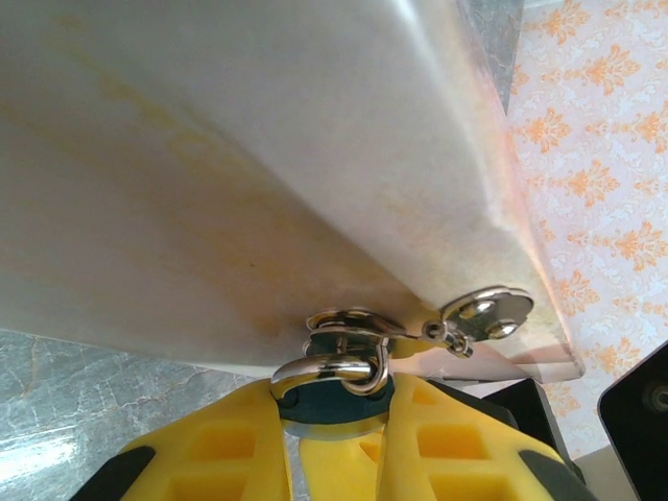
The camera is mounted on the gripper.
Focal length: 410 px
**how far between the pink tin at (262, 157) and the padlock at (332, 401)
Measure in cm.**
5.3 cm.

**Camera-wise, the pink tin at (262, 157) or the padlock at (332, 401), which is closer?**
The pink tin.

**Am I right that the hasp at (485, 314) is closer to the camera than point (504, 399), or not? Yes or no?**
Yes.

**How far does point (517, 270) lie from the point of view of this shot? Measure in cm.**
6.6 cm.

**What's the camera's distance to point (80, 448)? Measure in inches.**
6.4 in.

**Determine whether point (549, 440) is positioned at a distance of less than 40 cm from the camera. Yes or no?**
Yes.

